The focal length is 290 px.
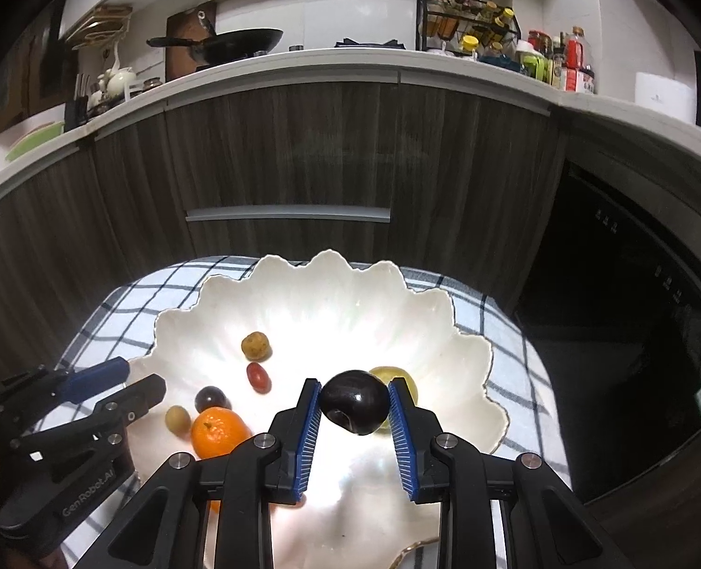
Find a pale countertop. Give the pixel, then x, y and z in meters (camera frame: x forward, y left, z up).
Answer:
(443,75), at (0.470, -0.193, 0.449)

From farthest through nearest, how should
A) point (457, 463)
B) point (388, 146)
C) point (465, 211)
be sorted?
point (465, 211) → point (388, 146) → point (457, 463)

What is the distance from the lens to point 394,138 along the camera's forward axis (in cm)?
57.8

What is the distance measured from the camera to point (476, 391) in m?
0.177

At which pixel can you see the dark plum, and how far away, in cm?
[353,400], 10.2 cm

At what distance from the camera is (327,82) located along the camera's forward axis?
512 mm

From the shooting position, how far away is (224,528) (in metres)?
0.038

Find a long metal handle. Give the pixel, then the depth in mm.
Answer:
(288, 213), 715 mm

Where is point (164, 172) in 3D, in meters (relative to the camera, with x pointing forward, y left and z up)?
(0.656, 0.528, 0.331)

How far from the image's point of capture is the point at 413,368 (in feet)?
0.774

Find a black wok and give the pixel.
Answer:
(237, 39)

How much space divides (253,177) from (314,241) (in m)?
0.236

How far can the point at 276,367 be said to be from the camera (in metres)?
0.254

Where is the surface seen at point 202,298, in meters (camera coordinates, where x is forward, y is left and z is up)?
(0.254, 0.143, -0.011)

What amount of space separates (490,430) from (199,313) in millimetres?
260

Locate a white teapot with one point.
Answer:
(116, 79)

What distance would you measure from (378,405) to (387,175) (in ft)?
2.020

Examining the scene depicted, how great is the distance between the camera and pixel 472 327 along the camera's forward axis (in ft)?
0.956

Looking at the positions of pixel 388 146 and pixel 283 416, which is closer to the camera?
pixel 283 416

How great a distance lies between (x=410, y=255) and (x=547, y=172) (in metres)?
0.436

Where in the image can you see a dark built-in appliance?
(631, 266)

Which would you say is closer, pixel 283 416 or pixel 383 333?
pixel 283 416

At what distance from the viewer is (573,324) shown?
0.480m
